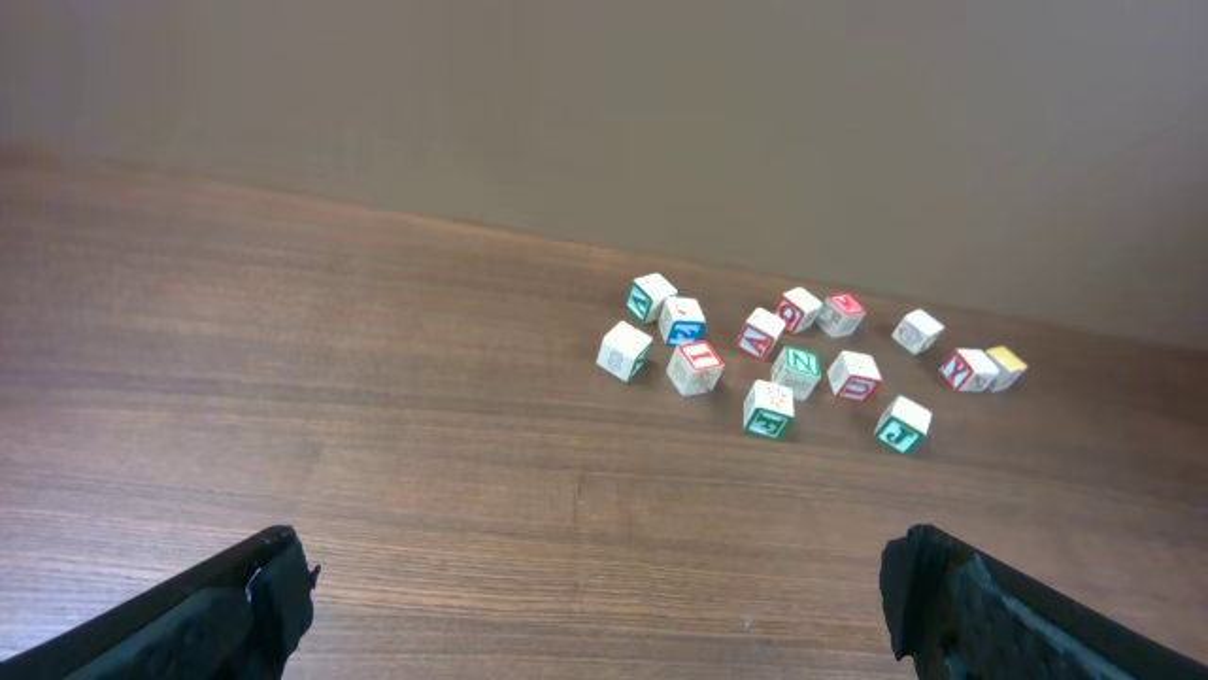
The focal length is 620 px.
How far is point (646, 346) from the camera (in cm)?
48.0
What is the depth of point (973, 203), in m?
0.609
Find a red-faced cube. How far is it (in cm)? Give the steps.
Pixel: (761, 331)
Endpoints: (749, 353), (771, 313)
Apparent span = sqrt((771 - 749)**2 + (353 - 313)**2) = 46 px
Real span ~ 4.0 cm
Distance = focal length * real span / apparent span = 620 * 4.0 / 46 = 53.9 cm
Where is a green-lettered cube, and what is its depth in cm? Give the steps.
Pixel: (903, 424)
Endpoints: (893, 447), (915, 403)
Apparent span = sqrt((915 - 893)**2 + (447 - 403)**2) = 49 px
Real span ~ 4.0 cm
Distance = focal length * real span / apparent span = 620 * 4.0 / 49 = 50.6 cm
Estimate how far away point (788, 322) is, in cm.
58.5
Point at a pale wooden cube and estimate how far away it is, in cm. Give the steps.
Pixel: (627, 342)
Endpoints: (611, 373), (637, 329)
Apparent span = sqrt((637 - 611)**2 + (373 - 329)**2) = 51 px
Real span ~ 4.0 cm
Distance = focal length * real span / apparent span = 620 * 4.0 / 51 = 48.6 cm
